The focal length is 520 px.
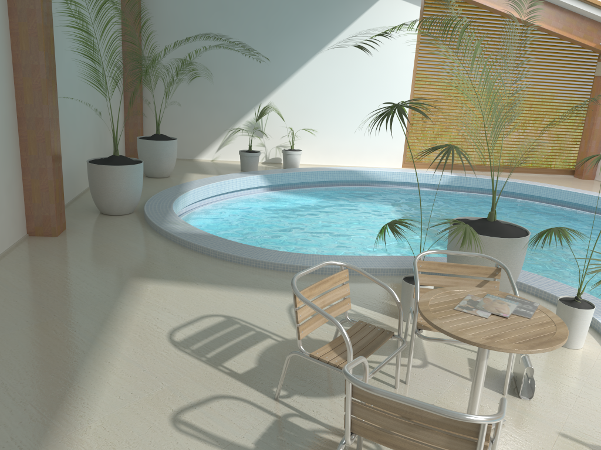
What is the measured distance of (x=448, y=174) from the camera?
1050cm

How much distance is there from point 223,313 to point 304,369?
0.95 meters

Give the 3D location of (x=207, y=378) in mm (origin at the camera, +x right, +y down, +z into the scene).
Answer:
(-561, 929, 3140)

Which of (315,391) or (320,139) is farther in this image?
(320,139)

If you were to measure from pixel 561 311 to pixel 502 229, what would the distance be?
81 centimetres

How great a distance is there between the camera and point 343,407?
2.95 meters

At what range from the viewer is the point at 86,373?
123 inches

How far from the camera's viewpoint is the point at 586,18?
34.3 ft

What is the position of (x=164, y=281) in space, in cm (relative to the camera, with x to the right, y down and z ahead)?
(-119, 49, 453)

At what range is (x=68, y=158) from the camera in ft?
22.1

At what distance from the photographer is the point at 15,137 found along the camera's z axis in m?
5.10

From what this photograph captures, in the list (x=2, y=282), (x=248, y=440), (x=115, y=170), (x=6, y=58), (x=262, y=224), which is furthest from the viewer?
(x=262, y=224)

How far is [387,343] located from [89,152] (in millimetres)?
5788

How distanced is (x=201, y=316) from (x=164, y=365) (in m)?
0.71

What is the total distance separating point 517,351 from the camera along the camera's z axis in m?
2.23

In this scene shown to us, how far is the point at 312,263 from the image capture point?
16.3 feet

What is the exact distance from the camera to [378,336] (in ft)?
9.94

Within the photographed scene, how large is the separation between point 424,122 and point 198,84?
1054 cm

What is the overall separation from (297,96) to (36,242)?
6.52 metres

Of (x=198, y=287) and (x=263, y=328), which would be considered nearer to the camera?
(x=263, y=328)

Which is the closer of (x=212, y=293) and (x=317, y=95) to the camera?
(x=212, y=293)

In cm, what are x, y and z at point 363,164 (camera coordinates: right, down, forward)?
(133, -128, 1111)

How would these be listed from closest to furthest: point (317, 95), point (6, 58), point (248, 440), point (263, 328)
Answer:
1. point (248, 440)
2. point (263, 328)
3. point (6, 58)
4. point (317, 95)
